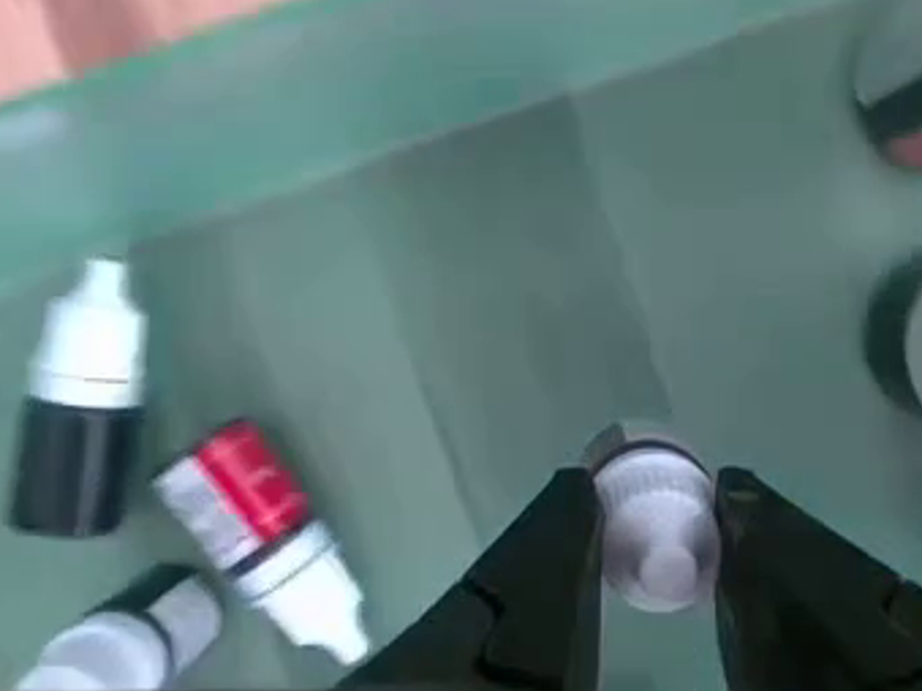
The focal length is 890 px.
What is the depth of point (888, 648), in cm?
6.3
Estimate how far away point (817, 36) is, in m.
0.166
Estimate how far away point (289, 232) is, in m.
0.166
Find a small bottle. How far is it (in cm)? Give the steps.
Location: (88, 374)
Edges: (63, 538), (103, 260)
Size in the image = √((103 - 63)² + (538 - 260)²) = 281 px
Real size ≈ 4.9 cm
Depth = focal length × real size / size in the image = 890 × 4.9 / 281 = 15.5 cm
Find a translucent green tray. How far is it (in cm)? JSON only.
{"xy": [504, 205], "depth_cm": 16.7}
